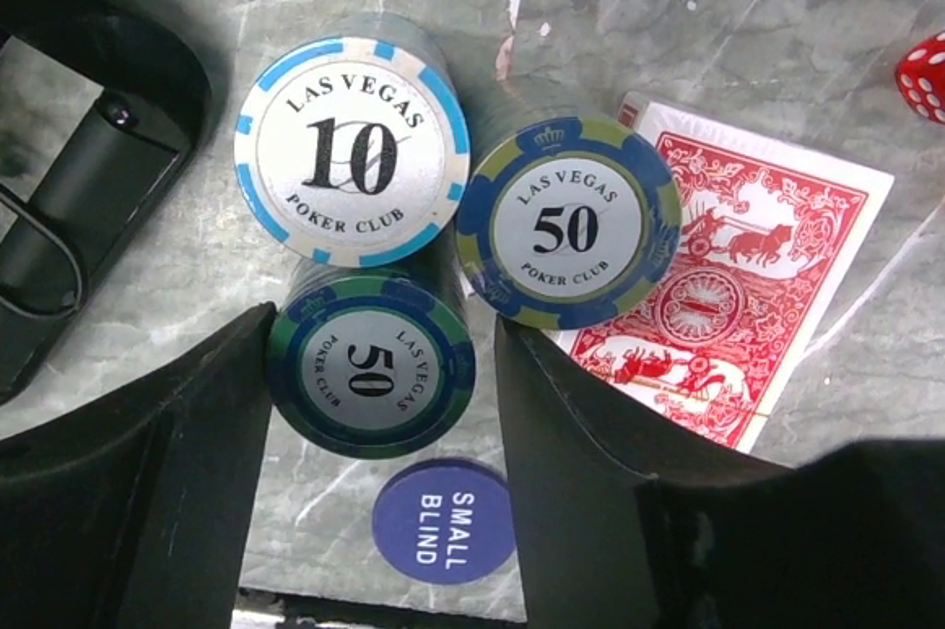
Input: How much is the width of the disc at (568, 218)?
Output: 4.0 cm
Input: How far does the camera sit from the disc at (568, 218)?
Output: 12.4 cm
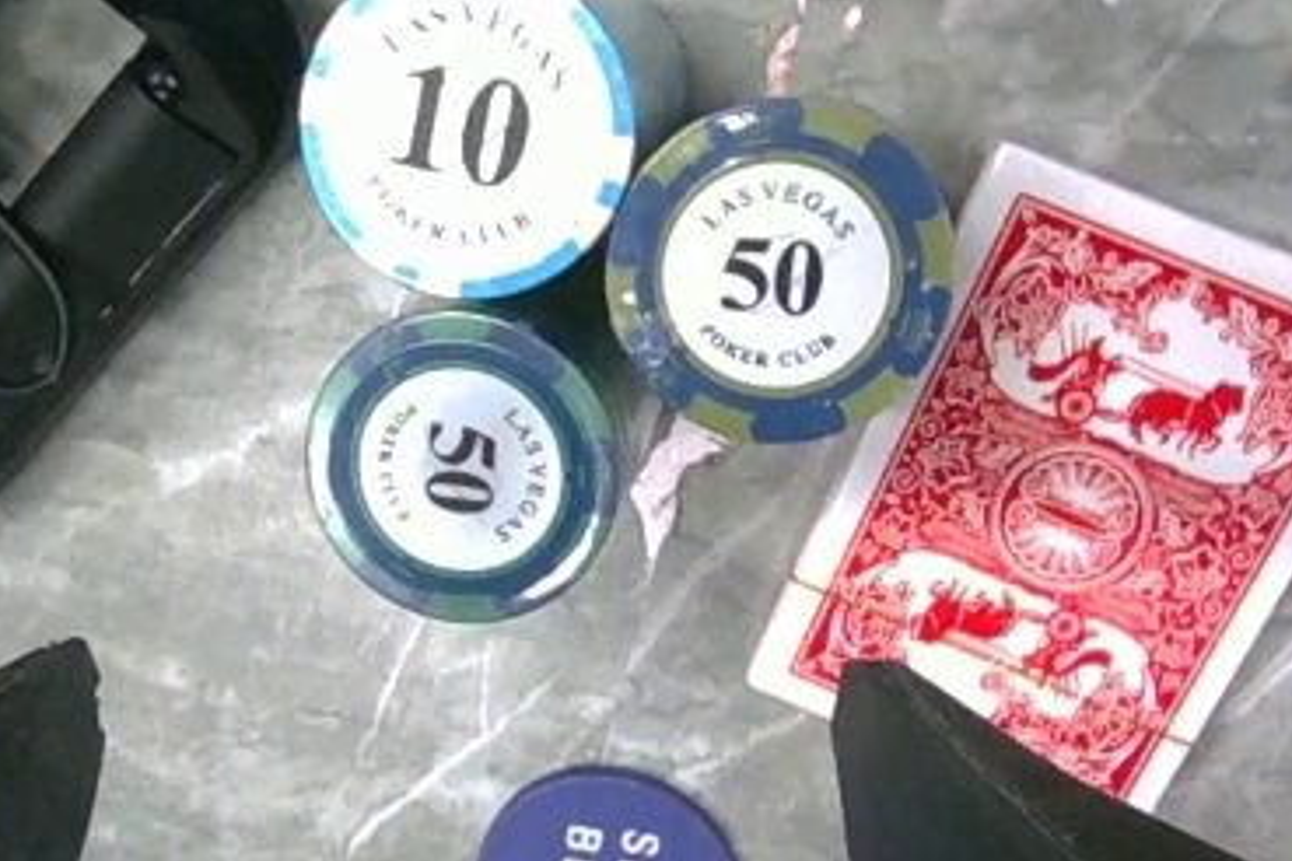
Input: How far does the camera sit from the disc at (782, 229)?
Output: 17.3 cm
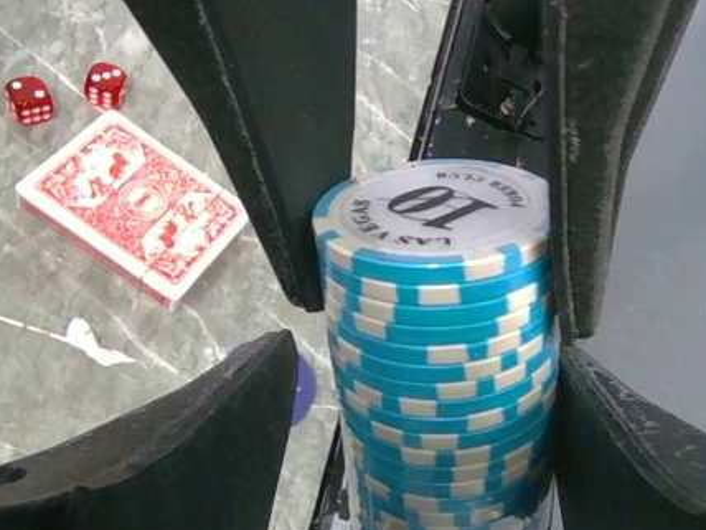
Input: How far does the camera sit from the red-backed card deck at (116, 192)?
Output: 34.6 cm
